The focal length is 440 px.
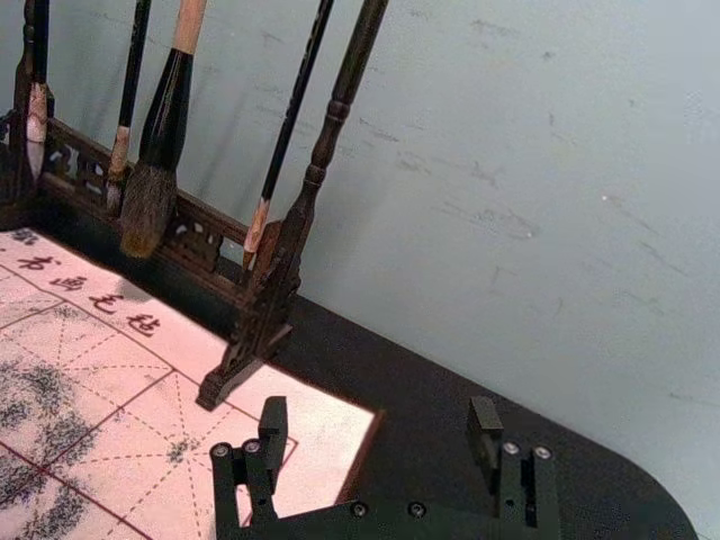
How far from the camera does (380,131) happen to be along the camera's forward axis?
0.381 m

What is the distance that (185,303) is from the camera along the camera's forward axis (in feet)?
1.220

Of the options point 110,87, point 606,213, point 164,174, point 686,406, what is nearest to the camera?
point 164,174

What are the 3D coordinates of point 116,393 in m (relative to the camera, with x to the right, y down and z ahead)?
(-0.150, 0.076, 0.273)

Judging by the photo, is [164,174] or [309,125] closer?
[164,174]

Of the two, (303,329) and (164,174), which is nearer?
(164,174)

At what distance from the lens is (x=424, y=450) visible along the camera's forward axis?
1.061 ft

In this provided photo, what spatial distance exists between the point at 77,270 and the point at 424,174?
300 millimetres

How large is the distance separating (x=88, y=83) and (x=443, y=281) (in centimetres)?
41.4

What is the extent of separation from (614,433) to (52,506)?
1.399 ft

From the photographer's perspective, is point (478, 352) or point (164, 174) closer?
point (164, 174)

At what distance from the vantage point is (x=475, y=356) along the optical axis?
1.364 ft

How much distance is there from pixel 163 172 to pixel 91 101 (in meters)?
0.257

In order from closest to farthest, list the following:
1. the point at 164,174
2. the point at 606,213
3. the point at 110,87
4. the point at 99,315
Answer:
the point at 164,174 < the point at 99,315 < the point at 606,213 < the point at 110,87

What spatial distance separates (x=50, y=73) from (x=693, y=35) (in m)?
0.580

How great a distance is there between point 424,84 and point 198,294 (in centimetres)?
26.2

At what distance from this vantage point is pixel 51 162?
380 mm

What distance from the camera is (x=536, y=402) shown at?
0.412 meters

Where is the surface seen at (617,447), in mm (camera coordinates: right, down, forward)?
(239, 163, 403)

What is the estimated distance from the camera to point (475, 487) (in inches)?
12.21

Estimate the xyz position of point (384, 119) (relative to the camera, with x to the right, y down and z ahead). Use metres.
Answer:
(0.023, -0.129, 0.378)

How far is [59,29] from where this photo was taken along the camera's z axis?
444 mm

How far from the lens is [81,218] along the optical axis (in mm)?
426
